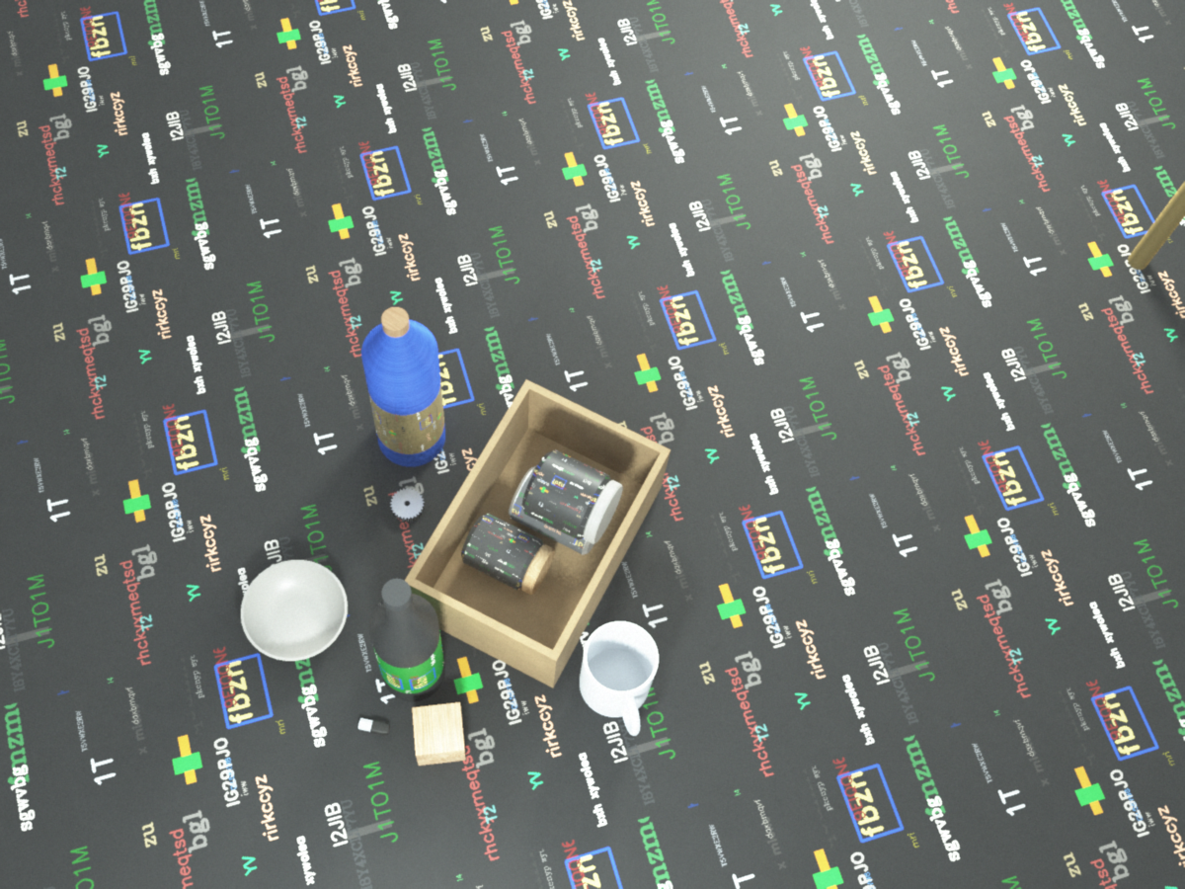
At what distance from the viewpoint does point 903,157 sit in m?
2.098

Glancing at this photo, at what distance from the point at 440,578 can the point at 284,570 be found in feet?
0.627

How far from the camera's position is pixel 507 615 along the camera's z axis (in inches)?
69.89

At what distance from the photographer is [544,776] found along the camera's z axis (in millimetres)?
1699

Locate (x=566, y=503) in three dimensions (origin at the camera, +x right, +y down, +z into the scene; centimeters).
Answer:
(-3.1, 6.9, 167.6)

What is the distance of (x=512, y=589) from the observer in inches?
70.46

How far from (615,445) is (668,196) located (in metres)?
0.444

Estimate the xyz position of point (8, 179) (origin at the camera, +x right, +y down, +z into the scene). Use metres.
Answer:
(-0.814, -0.369, 1.999)

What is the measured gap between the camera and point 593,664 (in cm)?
175.5

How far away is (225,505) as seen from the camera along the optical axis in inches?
71.57

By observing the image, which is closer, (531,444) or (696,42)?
(531,444)

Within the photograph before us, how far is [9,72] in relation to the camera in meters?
2.073

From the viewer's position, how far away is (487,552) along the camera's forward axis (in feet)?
5.712

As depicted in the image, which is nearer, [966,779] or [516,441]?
[966,779]

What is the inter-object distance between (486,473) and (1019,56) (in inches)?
42.80

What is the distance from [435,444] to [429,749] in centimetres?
39.4

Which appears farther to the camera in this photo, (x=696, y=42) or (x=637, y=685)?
(x=696, y=42)
